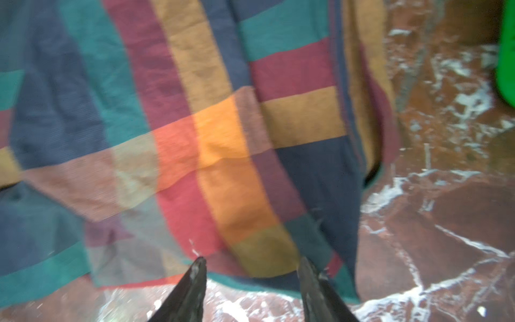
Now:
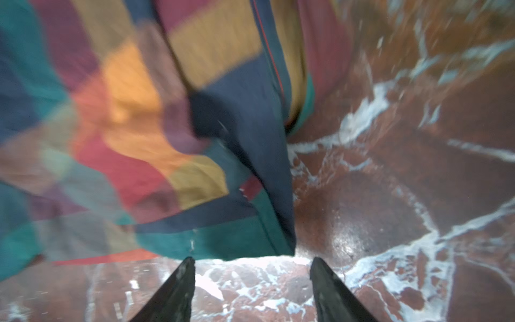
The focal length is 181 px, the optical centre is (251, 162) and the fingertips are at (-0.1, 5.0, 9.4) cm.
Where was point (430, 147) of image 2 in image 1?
[424, 227]
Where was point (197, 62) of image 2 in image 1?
[286, 128]
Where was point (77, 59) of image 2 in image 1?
[169, 102]
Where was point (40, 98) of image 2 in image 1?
[118, 125]
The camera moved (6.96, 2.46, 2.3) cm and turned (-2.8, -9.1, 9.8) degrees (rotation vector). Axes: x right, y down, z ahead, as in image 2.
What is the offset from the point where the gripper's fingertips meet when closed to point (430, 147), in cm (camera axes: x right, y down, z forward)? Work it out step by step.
Same point in image 1: (424, 227)
Lens distortion: small
Corrected for the turn = (424, 227) rotated by (2.8, 9.1, -9.8) degrees = (496, 191)
Shift in x = 496 - 430 = 66 px
Pixels from centre = 496 - 251 = 245 px
Depth = (focal length * move right - pixels from centre * move ahead) / shift = (181 * 6.96 - 245 * 2.3) / 66 = (1259.76 - 563.5) / 66 = 696.26 / 66 = 10.5 cm
Right of the camera = (x - centre x) * depth / focal length = (430 - 251) * 10.5 / 181 = 10.4 cm
Down from the camera = (y - centre y) * depth / focal length = (147 - 162) * 10.5 / 181 = -0.9 cm
Offset = (right, down, depth) - fingertips = (10.4, -0.9, 10.5) - (-0.1, 5.0, 9.4) = (10.5, -5.9, 1.1) cm
Between the fingers? no
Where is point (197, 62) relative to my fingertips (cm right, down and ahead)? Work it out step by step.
Same point in image 1: (286, 128)
Lens distortion: small
Corrected for the turn = (286, 128) rotated by (2.8, 9.1, -9.8) degrees = (310, 109)
Shift in x = 310 - 197 = 113 px
Pixels from centre = 310 - 251 = 59 px
Depth = (focal length * move right - pixels from centre * move ahead) / shift = (181 * 6.96 - 59 * 2.3) / 113 = (1259.76 - 135.7) / 113 = 1124.06 / 113 = 9.9 cm
Right of the camera ~ -2.9 cm
Down from the camera ~ -5.1 cm
Offset = (right, down, depth) - fingertips = (-2.9, -5.1, 9.9) - (-0.1, 5.0, 9.4) = (-2.8, -10.1, 0.5) cm
Between the fingers? no
